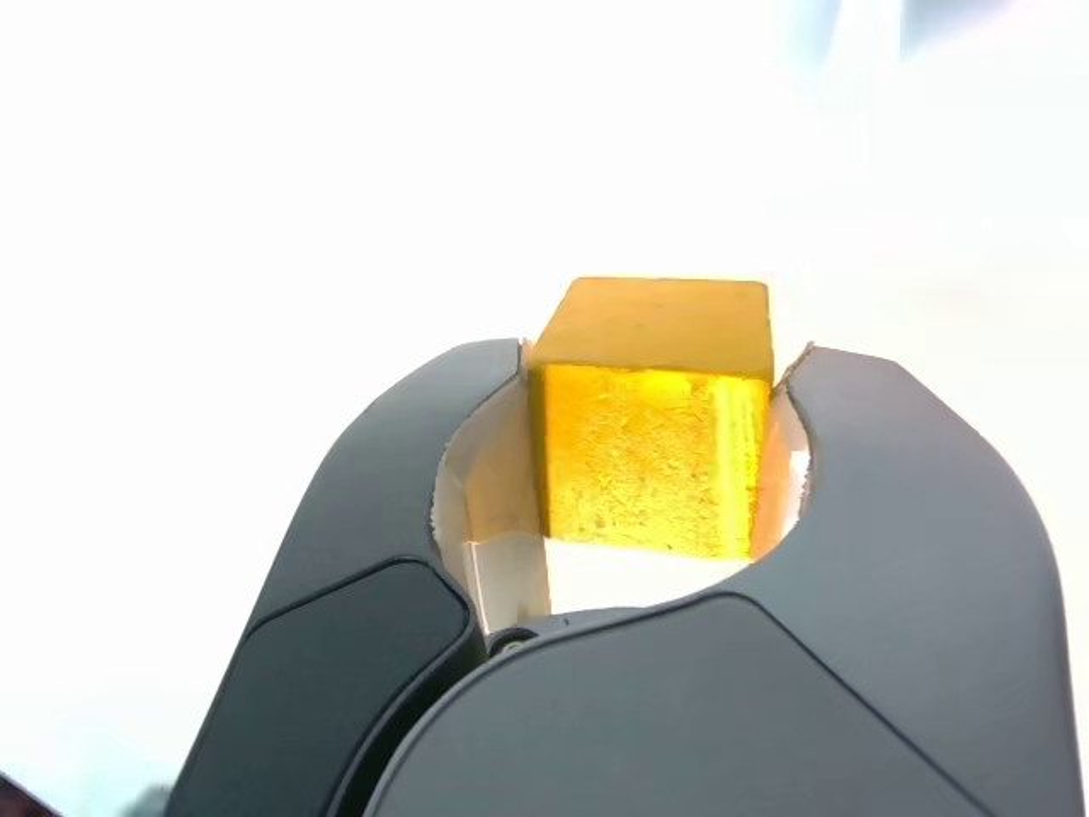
Does the yellow cube at (652, 370) stretch wider than 8 centimeters? Answer yes or no.
no
From the camera, how far is the yellow cube at (652, 370)?
10.1 centimeters
